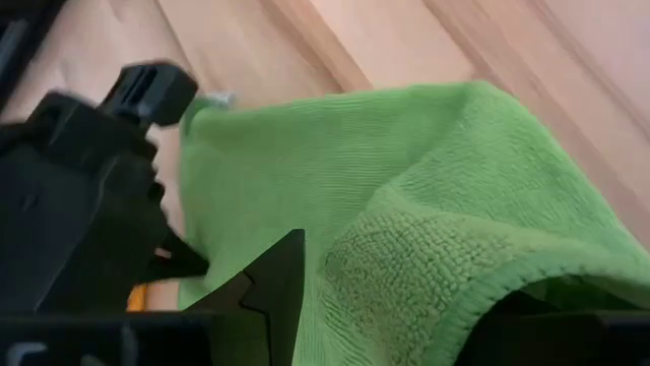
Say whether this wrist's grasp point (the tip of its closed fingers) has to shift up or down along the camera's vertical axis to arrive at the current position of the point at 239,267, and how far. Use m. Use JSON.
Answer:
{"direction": "down", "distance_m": 0.033}

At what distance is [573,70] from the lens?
0.434 ft

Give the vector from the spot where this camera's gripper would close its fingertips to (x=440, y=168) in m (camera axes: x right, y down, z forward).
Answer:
(0.045, -0.026, 0.042)

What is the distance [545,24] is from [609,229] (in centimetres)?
8.6

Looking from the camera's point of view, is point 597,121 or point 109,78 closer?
point 597,121

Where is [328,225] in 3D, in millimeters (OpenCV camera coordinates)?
(4, 22, 180)

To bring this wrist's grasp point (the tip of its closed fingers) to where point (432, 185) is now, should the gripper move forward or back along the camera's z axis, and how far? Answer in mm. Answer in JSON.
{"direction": "forward", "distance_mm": 43}

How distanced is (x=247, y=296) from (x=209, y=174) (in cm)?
16.7

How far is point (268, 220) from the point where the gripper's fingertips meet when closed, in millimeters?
98

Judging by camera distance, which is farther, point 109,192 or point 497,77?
point 497,77

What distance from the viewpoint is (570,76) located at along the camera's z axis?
0.133m

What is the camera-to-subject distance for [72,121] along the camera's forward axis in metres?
0.112

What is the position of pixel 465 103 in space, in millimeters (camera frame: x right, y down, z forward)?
(66, -37, 149)

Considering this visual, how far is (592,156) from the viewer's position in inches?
5.05

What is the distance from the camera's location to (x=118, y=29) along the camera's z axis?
10.99 inches

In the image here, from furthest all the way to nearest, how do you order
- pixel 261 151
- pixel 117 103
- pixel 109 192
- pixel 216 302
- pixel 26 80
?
pixel 26 80, pixel 261 151, pixel 117 103, pixel 109 192, pixel 216 302

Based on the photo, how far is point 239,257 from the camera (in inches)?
8.07

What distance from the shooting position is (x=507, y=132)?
0.459 ft

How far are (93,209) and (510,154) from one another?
158mm

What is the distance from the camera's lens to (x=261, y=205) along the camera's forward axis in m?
0.200

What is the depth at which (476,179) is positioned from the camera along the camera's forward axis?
14.3 centimetres

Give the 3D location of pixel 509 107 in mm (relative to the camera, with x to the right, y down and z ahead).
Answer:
(81, -33, 140)

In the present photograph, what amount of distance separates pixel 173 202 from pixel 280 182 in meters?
0.097

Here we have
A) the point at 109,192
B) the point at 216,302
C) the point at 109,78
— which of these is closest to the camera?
the point at 216,302

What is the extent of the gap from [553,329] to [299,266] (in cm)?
5.7

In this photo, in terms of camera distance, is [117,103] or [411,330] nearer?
[411,330]

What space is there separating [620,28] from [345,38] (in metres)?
0.117
